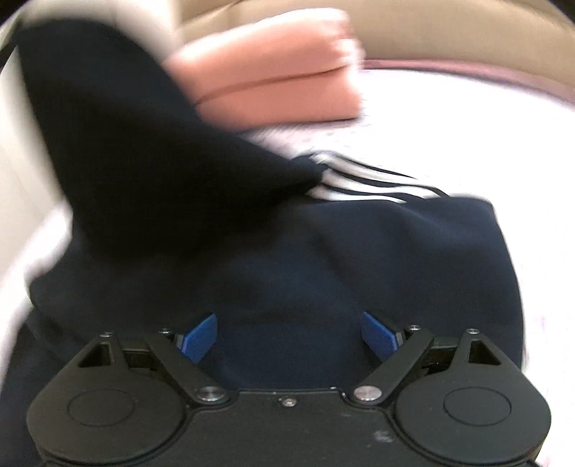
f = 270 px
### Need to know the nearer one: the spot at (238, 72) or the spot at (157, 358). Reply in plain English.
The spot at (157, 358).

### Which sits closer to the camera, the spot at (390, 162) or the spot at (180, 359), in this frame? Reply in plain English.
That's the spot at (180, 359).

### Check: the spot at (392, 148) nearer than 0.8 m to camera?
Yep

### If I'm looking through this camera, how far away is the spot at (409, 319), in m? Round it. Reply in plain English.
Close to 0.13 m.

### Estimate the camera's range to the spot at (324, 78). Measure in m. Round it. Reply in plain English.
0.40 m from the camera.

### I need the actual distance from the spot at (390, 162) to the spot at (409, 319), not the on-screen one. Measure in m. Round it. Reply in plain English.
Somewhere around 0.27 m.

